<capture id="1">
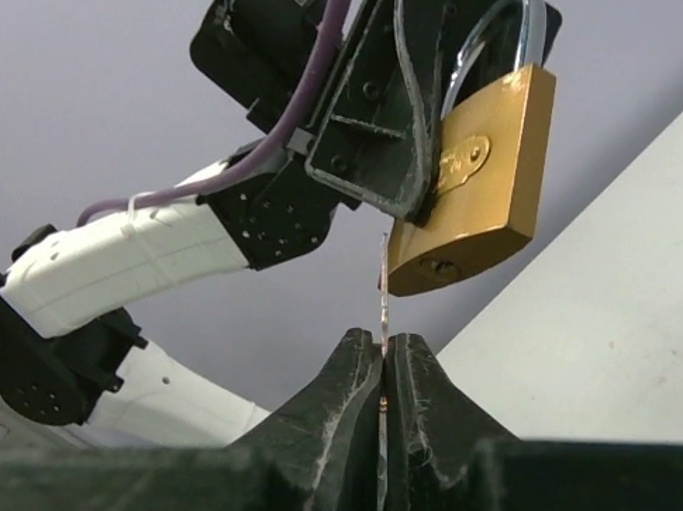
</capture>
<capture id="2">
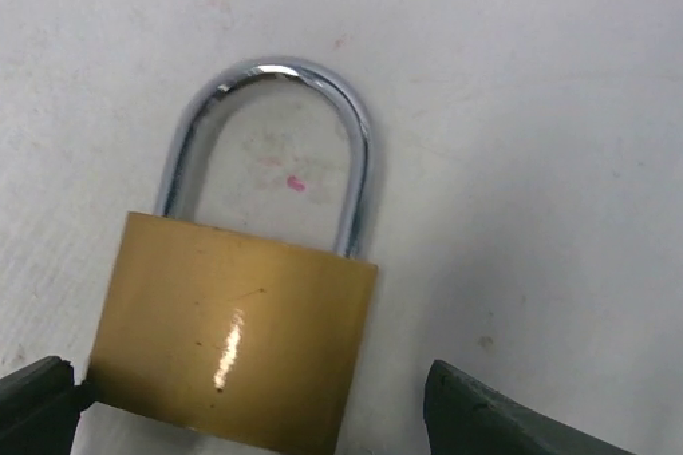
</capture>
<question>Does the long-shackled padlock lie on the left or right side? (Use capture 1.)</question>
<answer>Right</answer>
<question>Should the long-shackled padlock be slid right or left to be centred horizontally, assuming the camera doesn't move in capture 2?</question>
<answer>Right</answer>
